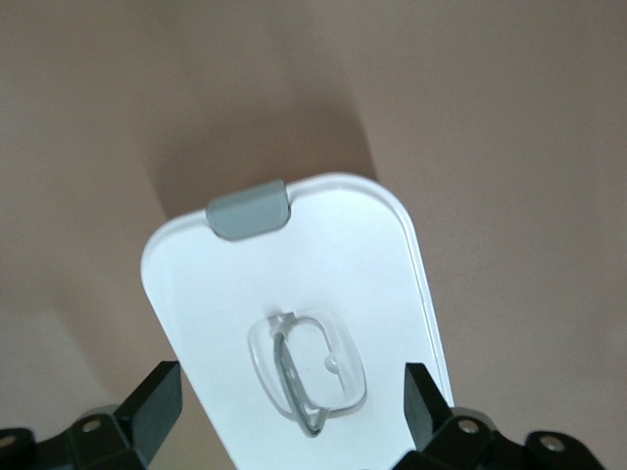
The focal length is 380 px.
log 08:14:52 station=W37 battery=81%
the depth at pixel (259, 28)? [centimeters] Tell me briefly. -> Estimated at 38.4 cm.
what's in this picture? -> a white plastic lid or container with a grey latch and a handle sits on a plain beige-brown surface, with two black gripper fingers at the bottom of the view.
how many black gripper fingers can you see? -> two
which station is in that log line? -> W37
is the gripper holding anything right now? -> it doesn't look like it's gripping anything, the fingers are open over the white lid.
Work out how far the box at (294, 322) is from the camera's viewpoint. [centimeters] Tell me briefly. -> 33.2 cm or so.
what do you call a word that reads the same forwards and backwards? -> a palindrome
